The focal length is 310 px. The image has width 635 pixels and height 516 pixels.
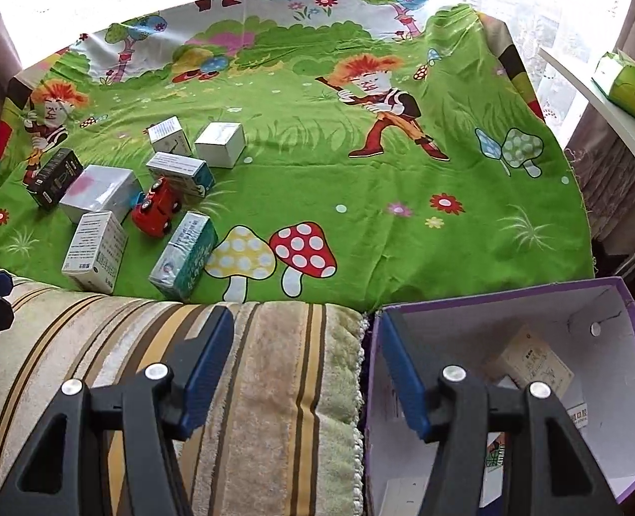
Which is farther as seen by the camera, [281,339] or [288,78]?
[288,78]

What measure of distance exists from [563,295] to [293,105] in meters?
0.406

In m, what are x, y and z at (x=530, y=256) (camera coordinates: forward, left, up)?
(0.243, -0.202, -0.003)

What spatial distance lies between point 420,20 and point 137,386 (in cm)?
64.5

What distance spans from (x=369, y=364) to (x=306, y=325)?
0.055 meters

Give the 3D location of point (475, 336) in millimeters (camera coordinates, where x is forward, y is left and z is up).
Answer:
(291, -167, -86)

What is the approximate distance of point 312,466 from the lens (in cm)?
12.5

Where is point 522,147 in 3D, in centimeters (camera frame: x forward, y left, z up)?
(29.1, -24.6, 12.4)

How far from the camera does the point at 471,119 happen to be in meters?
0.314

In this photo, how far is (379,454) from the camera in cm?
25.2

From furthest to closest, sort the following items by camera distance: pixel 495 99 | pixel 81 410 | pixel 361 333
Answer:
pixel 495 99, pixel 361 333, pixel 81 410

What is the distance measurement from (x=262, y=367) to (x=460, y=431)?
0.115 metres

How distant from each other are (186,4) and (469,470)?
30.71 inches

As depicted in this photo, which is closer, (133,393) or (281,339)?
(133,393)

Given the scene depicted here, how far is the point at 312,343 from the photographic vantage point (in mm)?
180

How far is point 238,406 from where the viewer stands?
134 millimetres

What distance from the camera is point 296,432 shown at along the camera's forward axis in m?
0.135

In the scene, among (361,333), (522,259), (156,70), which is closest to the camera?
(361,333)

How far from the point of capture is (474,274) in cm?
24.1

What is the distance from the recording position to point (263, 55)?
1.539 ft

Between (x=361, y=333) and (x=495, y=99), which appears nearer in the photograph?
(x=361, y=333)

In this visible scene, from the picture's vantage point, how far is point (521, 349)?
25.3cm

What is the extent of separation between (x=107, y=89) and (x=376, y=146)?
546 mm
